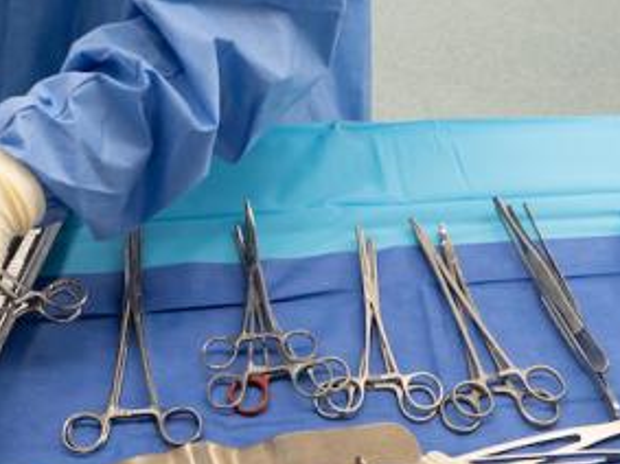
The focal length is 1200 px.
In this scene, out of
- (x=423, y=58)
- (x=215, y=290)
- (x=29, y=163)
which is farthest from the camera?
(x=423, y=58)

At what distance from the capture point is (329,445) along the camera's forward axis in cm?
112

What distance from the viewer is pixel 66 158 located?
1107 millimetres

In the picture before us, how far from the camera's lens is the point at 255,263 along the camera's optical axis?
1.31 meters

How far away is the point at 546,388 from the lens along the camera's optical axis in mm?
1220

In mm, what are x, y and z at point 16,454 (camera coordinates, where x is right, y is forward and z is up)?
(-278, 1129, -210)

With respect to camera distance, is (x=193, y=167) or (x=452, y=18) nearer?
(x=193, y=167)

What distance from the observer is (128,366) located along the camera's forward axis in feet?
4.01

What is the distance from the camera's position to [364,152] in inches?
58.2

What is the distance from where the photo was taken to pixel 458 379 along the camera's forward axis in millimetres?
1226

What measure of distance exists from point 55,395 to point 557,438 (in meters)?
0.49

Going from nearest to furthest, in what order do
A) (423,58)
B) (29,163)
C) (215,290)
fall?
(29,163), (215,290), (423,58)

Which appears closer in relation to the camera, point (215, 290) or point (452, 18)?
point (215, 290)

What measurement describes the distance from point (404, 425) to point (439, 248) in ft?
0.84

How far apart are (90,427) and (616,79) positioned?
2.15 m

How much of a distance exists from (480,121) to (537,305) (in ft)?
1.04

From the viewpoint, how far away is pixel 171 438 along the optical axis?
1147mm

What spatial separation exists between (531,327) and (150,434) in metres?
0.42

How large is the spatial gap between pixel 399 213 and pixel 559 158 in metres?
0.23

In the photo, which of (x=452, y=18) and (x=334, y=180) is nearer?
(x=334, y=180)

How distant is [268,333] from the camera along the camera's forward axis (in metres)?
1.25

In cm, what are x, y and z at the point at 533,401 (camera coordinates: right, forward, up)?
(22, 120, -17)

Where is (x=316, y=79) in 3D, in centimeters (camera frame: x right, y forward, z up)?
(1, 128, 16)
